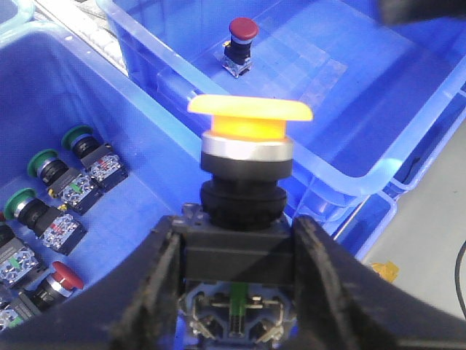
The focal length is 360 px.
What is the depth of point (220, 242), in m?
0.11
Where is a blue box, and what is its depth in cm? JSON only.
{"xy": [377, 84], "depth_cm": 54.2}
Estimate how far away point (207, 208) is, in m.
0.11
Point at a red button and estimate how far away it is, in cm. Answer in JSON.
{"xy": [243, 27], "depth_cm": 47.1}
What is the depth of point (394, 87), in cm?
54.0
